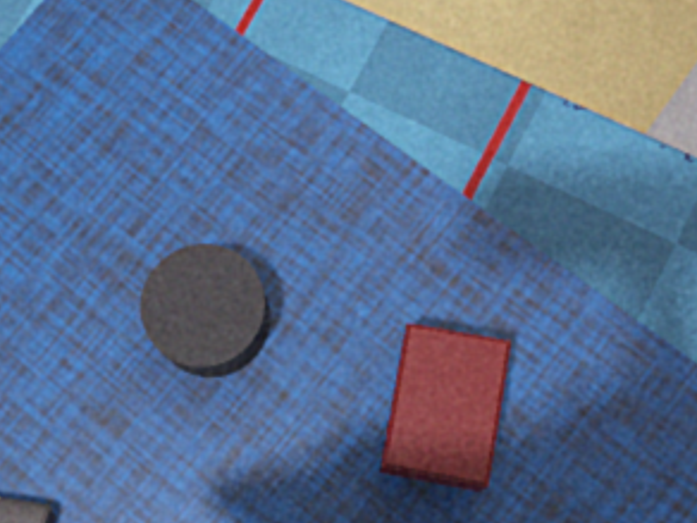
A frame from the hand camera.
range to the cap near [206, 311]: 27 cm
the block near [445, 407] range from camera: 26 cm
the cap near [206, 311] distance from the block near [445, 407]: 7 cm
pixel [316, 256] distance to camera: 29 cm
distance from camera to pixel [445, 75]: 31 cm
pixel [571, 201] depth: 30 cm
depth of pixel [237, 328]: 27 cm
